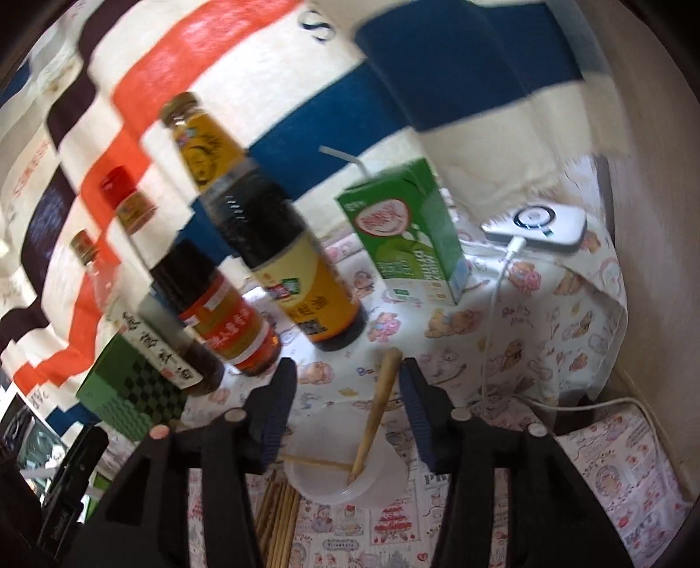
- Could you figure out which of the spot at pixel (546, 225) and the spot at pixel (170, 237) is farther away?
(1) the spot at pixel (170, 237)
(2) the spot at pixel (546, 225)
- (1)
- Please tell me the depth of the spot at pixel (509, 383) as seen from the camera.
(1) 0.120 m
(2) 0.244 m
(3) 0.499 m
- (2)
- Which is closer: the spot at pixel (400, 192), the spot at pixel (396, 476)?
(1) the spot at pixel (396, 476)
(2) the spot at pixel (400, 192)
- (2)
